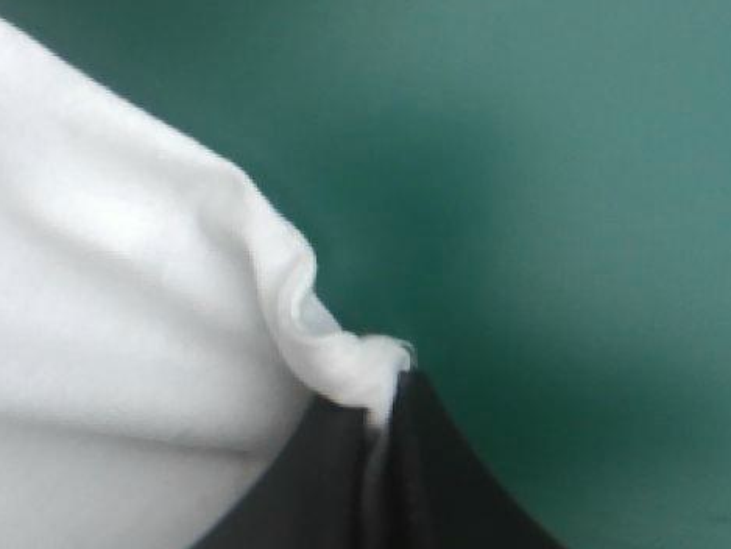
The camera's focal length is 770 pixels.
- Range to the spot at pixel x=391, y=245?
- 11.5 cm
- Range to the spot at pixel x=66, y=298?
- 12.1 cm
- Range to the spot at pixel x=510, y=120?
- 10.9 cm
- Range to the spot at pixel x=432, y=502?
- 8.4 cm
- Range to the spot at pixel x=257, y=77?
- 11.1 cm
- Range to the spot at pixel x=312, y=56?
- 11.0 cm
